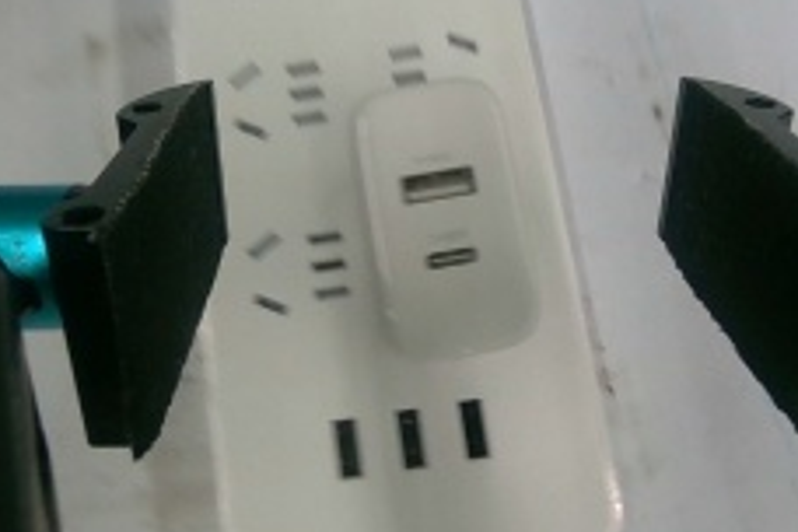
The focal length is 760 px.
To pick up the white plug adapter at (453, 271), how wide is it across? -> Close to 1.3 inches.
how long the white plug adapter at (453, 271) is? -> I make the white plug adapter at (453, 271) about 2.5 inches.
